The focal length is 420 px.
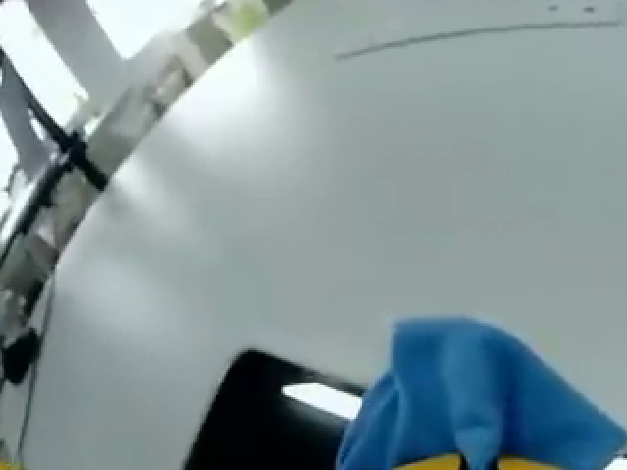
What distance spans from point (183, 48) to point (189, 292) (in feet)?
15.376

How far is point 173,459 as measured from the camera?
20.2 cm

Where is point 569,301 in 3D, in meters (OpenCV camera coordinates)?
(0.096, 0.025, 0.134)

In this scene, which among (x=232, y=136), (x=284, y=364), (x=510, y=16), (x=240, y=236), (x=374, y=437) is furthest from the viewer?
(x=232, y=136)

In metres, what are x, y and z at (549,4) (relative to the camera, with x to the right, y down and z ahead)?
(0.200, -0.230, 0.306)

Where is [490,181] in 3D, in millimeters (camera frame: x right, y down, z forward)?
(88, -28, 196)

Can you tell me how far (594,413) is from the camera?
93mm

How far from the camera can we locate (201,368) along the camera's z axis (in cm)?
23.2

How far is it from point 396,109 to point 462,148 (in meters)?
0.085

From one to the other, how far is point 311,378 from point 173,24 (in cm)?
514.7

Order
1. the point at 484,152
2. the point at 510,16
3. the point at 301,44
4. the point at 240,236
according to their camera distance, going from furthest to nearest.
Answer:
the point at 301,44 > the point at 510,16 > the point at 240,236 > the point at 484,152

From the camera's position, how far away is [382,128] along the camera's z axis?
0.283 metres

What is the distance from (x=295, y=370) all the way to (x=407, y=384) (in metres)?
0.073

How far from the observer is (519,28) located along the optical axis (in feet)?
0.973

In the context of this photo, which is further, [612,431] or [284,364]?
[284,364]

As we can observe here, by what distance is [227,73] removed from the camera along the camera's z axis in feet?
2.245

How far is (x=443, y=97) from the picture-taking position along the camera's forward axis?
0.893 ft

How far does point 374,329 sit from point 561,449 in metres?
0.099

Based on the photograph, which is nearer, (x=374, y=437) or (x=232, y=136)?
(x=374, y=437)

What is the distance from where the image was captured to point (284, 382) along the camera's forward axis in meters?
0.183

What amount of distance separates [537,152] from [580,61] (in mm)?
105

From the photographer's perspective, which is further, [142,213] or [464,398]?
[142,213]

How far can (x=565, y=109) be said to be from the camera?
203 mm
